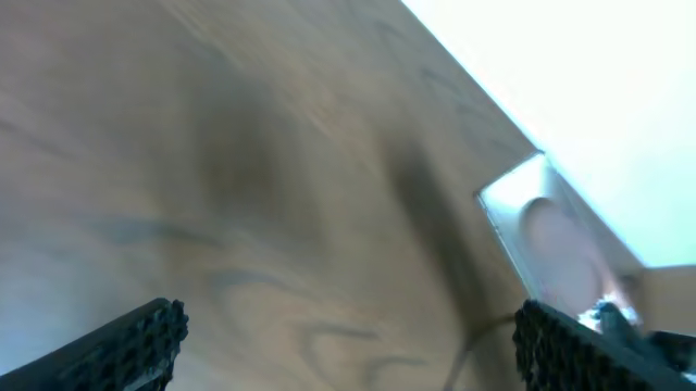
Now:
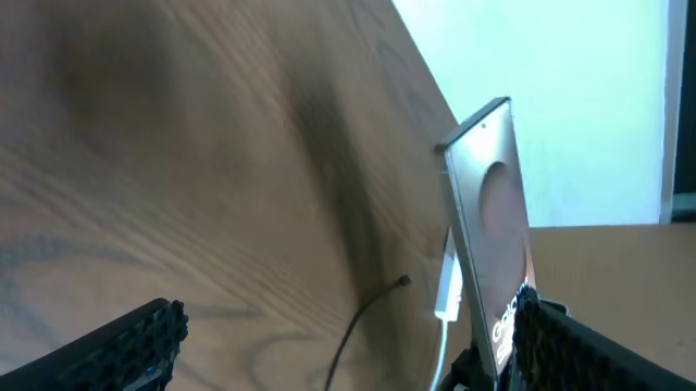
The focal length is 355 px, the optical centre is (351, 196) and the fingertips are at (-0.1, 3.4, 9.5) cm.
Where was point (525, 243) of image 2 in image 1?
[597, 263]
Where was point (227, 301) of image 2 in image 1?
[350, 323]
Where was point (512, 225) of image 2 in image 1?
[572, 246]
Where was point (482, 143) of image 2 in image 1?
[518, 186]
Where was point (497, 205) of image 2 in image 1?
[546, 230]
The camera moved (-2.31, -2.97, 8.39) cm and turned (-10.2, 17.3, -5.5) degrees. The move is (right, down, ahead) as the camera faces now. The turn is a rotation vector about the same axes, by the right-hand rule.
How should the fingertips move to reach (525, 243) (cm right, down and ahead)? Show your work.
In image 1: (597, 263)
Lens distortion: small
With the camera's turn undone = (597, 263) rotated by (10.2, -17.3, 5.5) degrees = (456, 209)
Disparity in x = 456 - 525 = -69 px
Pixels from centre = 456 - 351 = 105 px
Depth = (focal length · move right - pixels from centre · move ahead) / disparity = (355 · (-2.31) - 105 · 8.39) / (-69) = (-820.05 - 880.95) / (-69) = -1701 / (-69) = 24.7 cm
Right of the camera = (x - centre x) · depth / focal length = (525 - 351) · 24.7 / 355 = 12.1 cm
Down from the camera = (y - centre y) · depth / focal length = (243 - 196) · 24.7 / 355 = 3.3 cm
Offset = (right, down, depth) - fingertips = (12.1, 3.3, 24.7) - (-0.1, 3.4, 9.5) = (12.2, -0.1, 15.2) cm
Between the fingers? no
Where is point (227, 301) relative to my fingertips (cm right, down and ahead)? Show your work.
In image 1: (350, 323)
Lens distortion: small
With the camera's turn undone = (350, 323) rotated by (10.2, -17.3, 5.5) degrees = (232, 254)
Disparity in y = 254 - 301 = -47 px
Pixels from centre = 254 - 196 = 58 px
Depth = (focal length · move down - pixels from centre · move ahead) / disparity = (355 · (-2.97) - 58 · 8.39) / (-47) = (-1054.35 - 486.62) / (-47) = -1540.97 / (-47) = 32.8 cm
Right of the camera = (x - centre x) · depth / focal length = (227 - 351) · 32.8 / 355 = -11.5 cm
Down from the camera = (y - centre y) · depth / focal length = (301 - 196) · 32.8 / 355 = 9.7 cm
Offset = (right, down, depth) - fingertips = (-11.5, 9.7, 32.8) - (-0.1, 3.4, 9.5) = (-11.4, 6.3, 23.3) cm
Between the fingers? no
